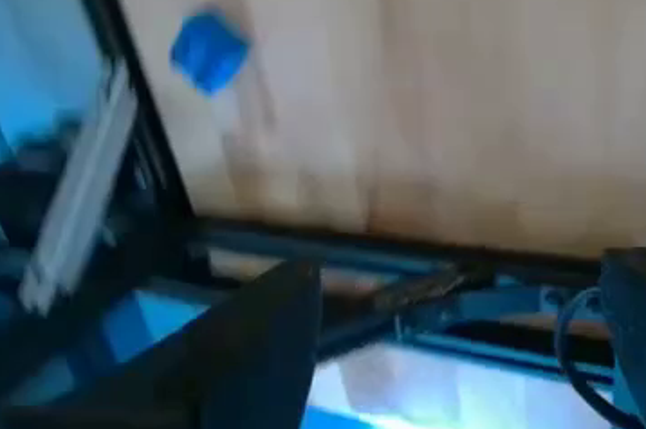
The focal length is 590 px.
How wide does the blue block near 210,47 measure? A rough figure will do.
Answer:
Something like 4 cm.
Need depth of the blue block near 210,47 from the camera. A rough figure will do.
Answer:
Maybe 32 cm.
